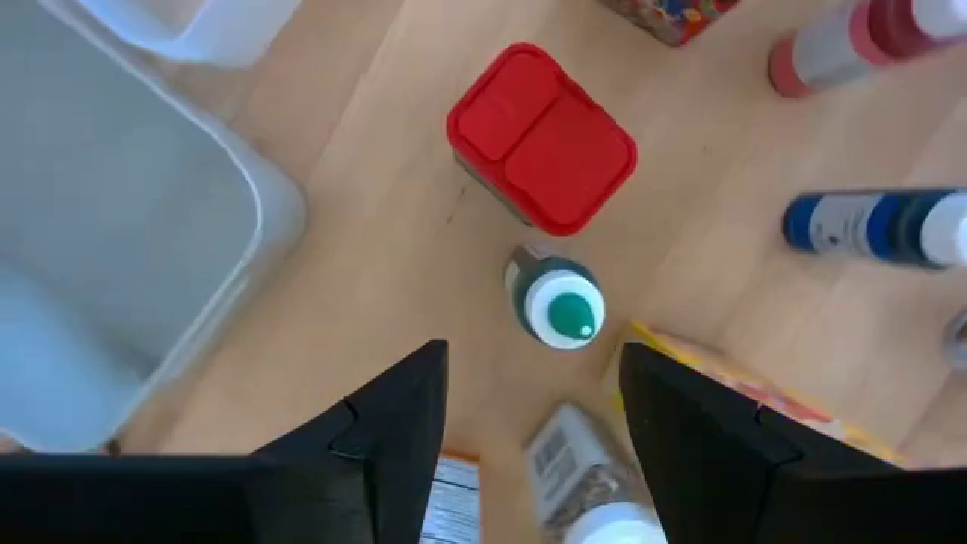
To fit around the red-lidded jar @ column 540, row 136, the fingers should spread 6.6 cm.
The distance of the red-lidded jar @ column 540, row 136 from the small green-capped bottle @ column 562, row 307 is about 6.3 cm.
